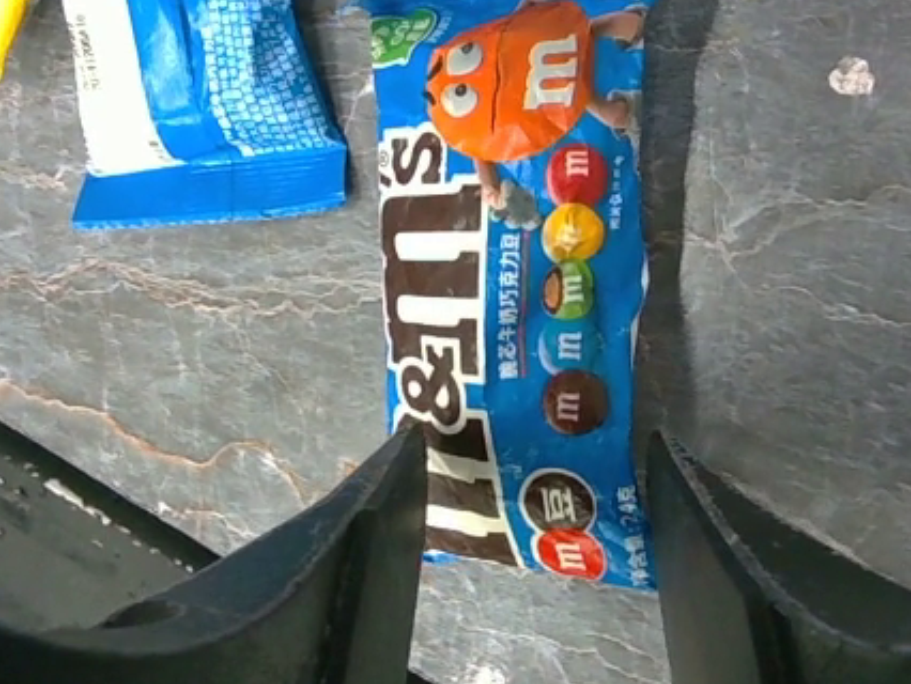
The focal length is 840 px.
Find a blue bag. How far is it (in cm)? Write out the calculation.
Pixel: (520, 268)
Opposite edges: (382, 241), (647, 252)
Span in pixels = √((647 − 382)² + (252 − 241)²) = 265 px
Physical span ≈ 4.7 cm
Depth = focal length × physical span / span in pixels = 840 × 4.7 / 265 = 14.9 cm
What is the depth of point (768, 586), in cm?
8.0
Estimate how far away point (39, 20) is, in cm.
21.8
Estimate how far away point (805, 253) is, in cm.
14.9
